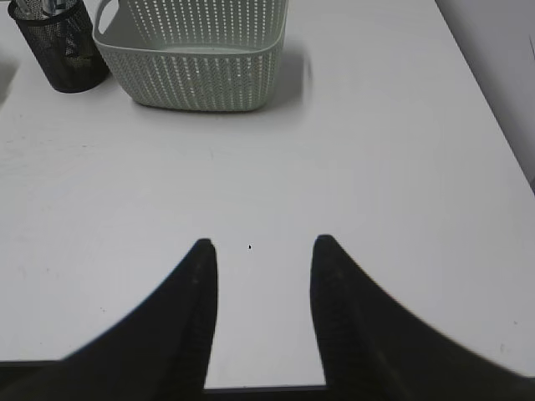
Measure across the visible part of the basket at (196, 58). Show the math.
Actual size: about 18.2 cm
Edges: (103, 56), (281, 56)
Size in the image = 281 - 103 = 178 px
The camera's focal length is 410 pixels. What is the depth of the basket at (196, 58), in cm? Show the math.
Distance from the camera = focal length * actual size / size in the image = 410 * 18.2 / 178 = 41.9 cm
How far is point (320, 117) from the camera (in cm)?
46.7
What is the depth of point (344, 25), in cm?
57.3
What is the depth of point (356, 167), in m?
0.420
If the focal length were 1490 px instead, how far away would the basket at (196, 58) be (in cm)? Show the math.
Distance from the camera = focal length * actual size / size in the image = 1490 * 18.2 / 178 = 152.3 cm
